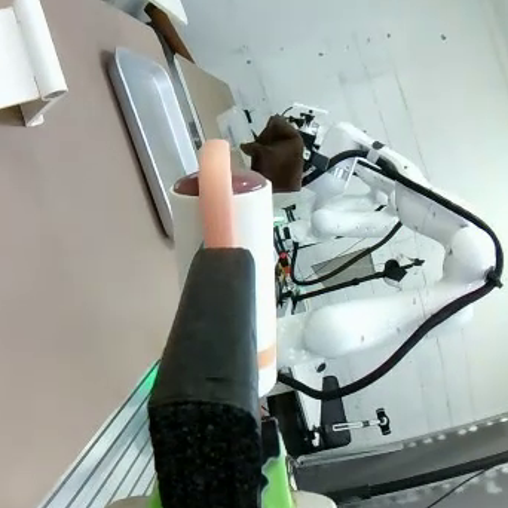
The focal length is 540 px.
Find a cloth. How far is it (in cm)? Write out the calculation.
Position in the image: (275, 152)
Endpoints: (260, 133), (300, 175)
Size in the image = √((300 − 260)² + (175 − 133)²) = 58 px
Actual size ≈ 10.9 cm
Distance = focal length × actual size / size in the image = 540 × 10.9 / 58 = 101.5 cm
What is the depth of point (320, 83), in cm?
363.1
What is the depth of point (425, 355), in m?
3.871
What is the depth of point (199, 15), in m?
3.749
